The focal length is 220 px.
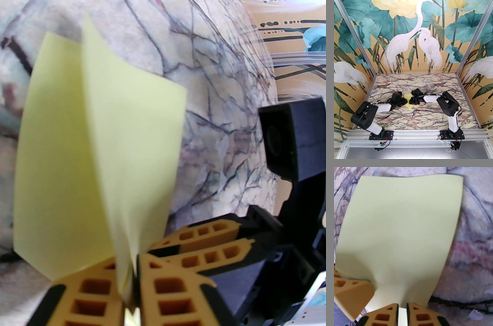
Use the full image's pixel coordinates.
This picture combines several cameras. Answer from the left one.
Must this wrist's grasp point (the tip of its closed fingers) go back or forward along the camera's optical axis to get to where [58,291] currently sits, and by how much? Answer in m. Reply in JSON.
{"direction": "back", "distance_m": 0.038}

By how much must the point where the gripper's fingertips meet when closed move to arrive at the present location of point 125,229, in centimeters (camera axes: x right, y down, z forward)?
(-0.1, -0.9, 1.3)

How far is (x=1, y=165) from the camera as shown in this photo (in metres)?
0.062

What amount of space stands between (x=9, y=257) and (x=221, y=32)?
11.45 inches

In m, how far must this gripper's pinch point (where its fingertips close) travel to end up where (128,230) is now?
0.018

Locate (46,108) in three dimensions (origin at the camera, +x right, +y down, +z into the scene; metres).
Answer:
(-0.047, -0.022, 0.075)

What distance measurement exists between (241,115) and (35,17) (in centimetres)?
25.7

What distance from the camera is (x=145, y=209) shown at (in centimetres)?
12.1

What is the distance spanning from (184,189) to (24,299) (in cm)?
12.9

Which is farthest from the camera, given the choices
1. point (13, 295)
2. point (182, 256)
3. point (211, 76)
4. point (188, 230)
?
point (211, 76)

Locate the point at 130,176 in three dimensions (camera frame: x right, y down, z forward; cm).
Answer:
(-1.7, 0.7, 11.0)

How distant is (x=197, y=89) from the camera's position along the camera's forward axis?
167 mm

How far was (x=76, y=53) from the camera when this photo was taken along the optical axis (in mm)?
83

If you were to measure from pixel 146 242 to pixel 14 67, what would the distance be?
0.387ft

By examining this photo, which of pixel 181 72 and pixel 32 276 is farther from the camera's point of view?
pixel 181 72

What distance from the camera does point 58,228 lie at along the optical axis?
8.0cm

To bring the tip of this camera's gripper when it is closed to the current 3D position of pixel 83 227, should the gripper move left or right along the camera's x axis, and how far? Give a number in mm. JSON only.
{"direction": "left", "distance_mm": 17}

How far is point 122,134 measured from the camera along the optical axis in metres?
0.105

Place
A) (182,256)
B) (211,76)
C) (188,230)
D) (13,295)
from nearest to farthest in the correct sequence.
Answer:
(13,295), (182,256), (188,230), (211,76)

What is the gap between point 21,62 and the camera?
64 millimetres

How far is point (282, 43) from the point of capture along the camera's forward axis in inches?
21.56

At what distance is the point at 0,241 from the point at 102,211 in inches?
1.96

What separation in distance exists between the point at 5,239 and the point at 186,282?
0.072 meters

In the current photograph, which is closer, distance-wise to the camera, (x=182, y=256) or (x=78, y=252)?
(x=78, y=252)

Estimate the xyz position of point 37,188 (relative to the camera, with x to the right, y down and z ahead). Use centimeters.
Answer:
(-4.9, 1.1, 7.3)

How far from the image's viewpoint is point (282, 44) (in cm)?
55.8

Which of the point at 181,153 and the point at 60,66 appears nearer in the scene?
the point at 60,66
